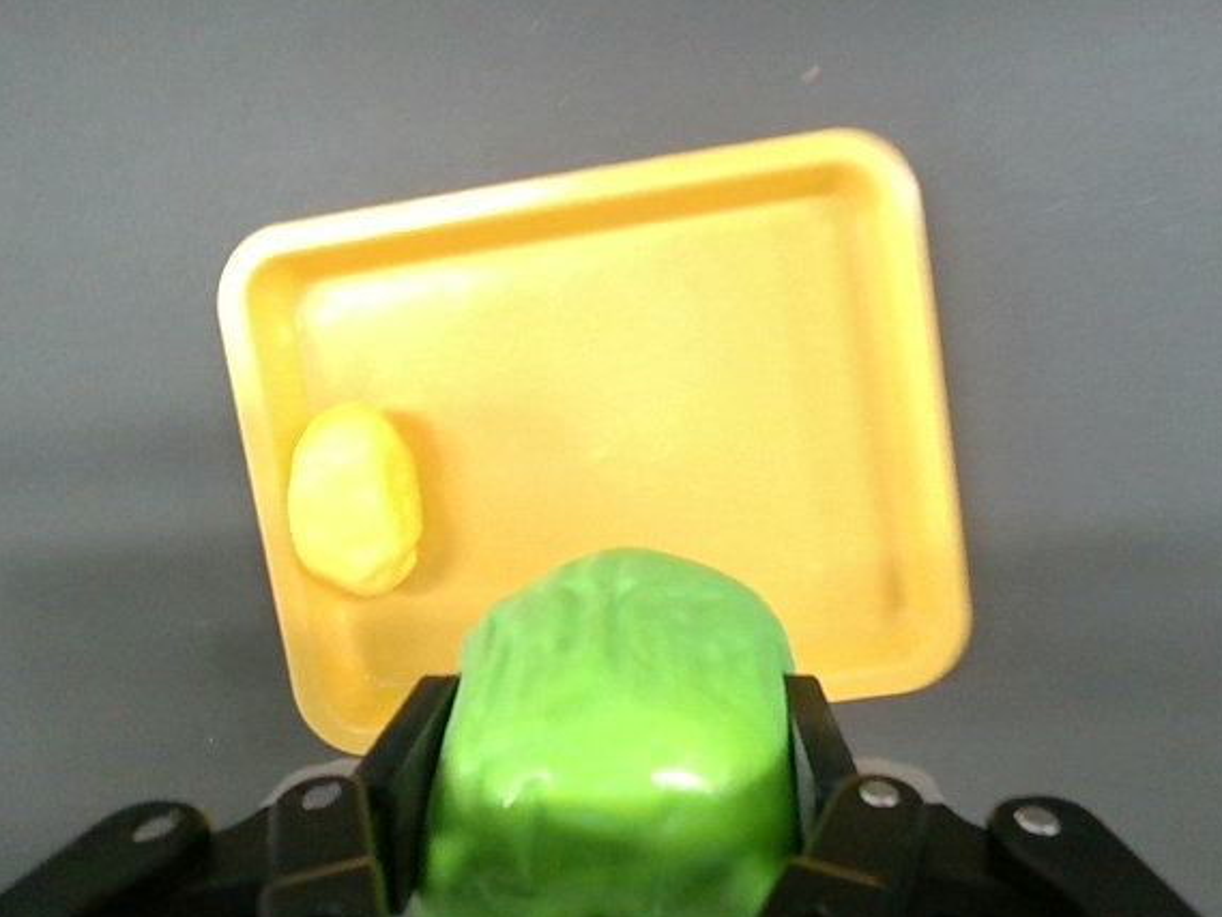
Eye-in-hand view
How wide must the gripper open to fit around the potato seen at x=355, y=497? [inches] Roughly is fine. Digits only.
2

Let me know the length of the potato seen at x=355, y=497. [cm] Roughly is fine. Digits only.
9

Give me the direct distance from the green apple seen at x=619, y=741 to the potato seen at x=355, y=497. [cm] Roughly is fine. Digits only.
28

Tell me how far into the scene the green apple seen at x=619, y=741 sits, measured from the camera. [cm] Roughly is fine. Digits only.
13

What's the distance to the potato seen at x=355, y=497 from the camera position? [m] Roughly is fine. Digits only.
0.37

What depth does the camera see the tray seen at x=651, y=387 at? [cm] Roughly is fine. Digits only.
42

